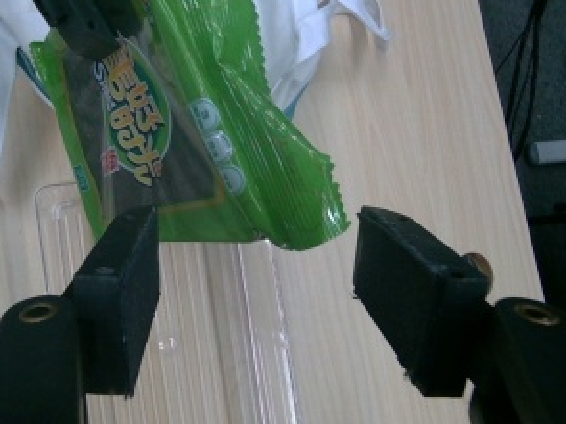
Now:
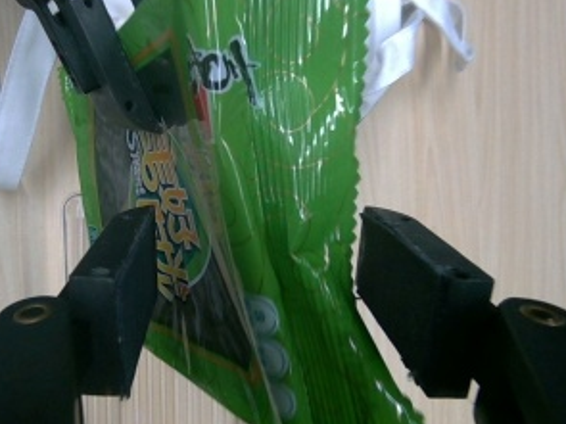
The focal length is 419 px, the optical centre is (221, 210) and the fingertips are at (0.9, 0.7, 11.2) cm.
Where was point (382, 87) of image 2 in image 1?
[304, 61]
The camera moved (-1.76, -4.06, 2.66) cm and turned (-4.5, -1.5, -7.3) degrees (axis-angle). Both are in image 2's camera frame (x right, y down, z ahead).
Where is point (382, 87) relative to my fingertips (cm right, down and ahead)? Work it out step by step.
Same point in image 1: (304, 61)
Lens distortion: small
Without the rotation = (304, 61) rotated by (4.5, 1.5, 7.3) degrees = (339, 35)
Disparity in y = 35 - 87 = -52 px
Pixels from centre = 35 - 210 = -175 px
Depth = (focal length * move down - pixels from centre * move ahead) / disparity = (419 * (-4.06) - (-175) * 2.66) / (-52) = (-1701.14 - (-465.5)) / (-52) = -1235.64 / (-52) = 23.8 cm
Right of the camera = (x - centre x) * depth / focal length = (382 - 221) * 23.8 / 419 = 9.1 cm
Down from the camera = (y - centre y) * depth / focal length = (87 - 210) * 23.8 / 419 = -7.0 cm
From the fingertips = (right, down, depth) - fingertips = (9.1, -7.0, 23.8) - (0.9, 0.7, 11.2) = (8.2, -7.7, 12.6) cm
Between the fingers? no
